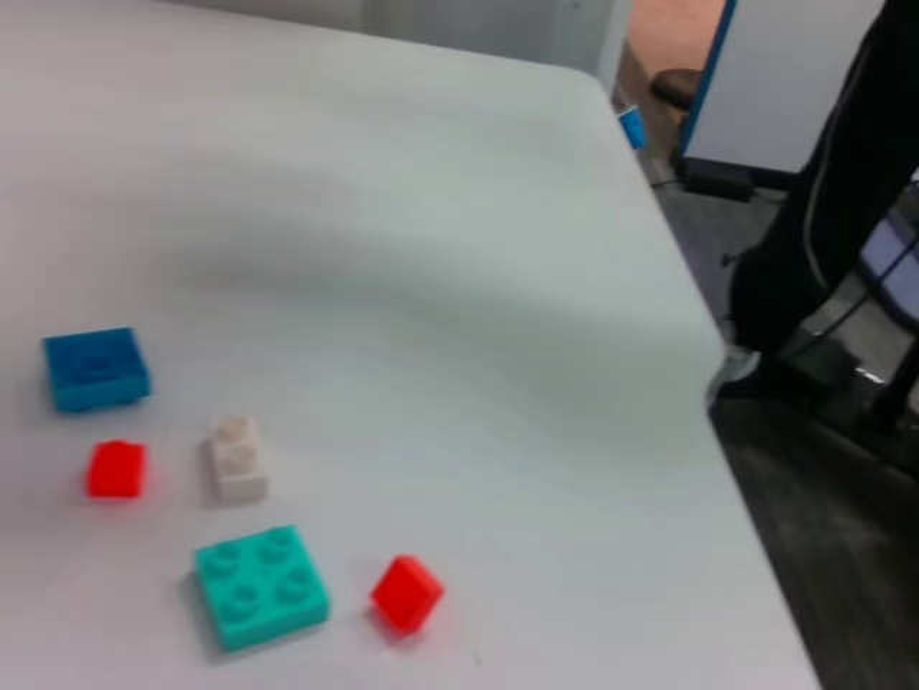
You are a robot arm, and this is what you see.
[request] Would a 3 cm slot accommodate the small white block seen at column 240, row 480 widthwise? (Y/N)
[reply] Y
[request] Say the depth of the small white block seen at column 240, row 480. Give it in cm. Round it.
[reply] 28
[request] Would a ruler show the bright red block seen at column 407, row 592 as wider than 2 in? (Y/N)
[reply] N
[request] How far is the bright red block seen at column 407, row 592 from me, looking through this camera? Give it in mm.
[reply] 256
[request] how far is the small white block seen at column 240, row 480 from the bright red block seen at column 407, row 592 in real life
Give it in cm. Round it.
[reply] 7
